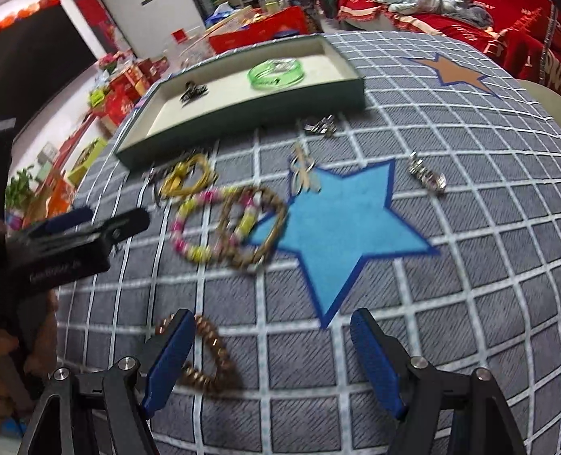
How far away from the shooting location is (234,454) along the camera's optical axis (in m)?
0.095

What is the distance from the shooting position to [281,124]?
23.5 cm

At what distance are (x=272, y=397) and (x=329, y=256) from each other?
0.090 m

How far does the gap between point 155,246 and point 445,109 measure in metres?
0.319

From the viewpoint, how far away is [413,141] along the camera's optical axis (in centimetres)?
18.7

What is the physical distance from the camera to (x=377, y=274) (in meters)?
0.137

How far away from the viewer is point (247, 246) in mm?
168

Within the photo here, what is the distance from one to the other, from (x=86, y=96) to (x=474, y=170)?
10.148ft

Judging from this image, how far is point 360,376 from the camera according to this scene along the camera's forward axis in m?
0.109

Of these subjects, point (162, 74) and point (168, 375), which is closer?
point (168, 375)

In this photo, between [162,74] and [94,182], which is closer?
[94,182]

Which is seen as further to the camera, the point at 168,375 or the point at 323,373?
the point at 323,373

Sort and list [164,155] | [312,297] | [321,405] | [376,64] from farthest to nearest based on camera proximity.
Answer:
1. [376,64]
2. [164,155]
3. [312,297]
4. [321,405]

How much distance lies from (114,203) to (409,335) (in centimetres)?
30.6

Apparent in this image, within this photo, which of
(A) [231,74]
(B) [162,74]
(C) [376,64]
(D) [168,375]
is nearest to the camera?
(D) [168,375]

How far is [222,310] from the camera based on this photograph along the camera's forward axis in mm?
147

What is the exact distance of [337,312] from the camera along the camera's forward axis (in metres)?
0.132

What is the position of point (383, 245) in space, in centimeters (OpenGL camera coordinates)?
(6.4, -1.0, -14.6)

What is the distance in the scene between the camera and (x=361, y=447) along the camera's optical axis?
0.086 m

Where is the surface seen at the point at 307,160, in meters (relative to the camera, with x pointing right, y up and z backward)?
(0.022, 0.055, -0.199)

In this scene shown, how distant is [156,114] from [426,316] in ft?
1.411

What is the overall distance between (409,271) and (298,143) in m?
0.142

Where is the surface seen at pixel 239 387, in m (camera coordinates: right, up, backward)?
(-0.023, -0.090, -0.119)
